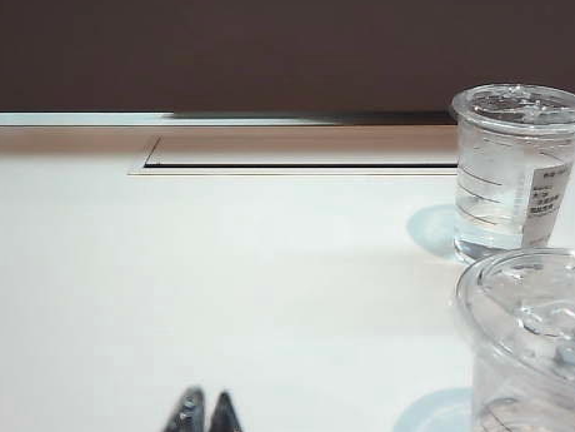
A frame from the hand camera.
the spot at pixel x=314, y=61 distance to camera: 27.2 inches
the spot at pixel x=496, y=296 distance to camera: 9.0 inches
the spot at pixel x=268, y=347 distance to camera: 14.7 inches
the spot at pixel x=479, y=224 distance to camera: 17.2 inches
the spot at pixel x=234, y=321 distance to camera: 15.6 inches
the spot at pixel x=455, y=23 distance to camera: 26.1 inches
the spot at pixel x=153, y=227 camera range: 20.2 inches
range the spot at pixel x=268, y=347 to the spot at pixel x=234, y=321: 1.4 inches
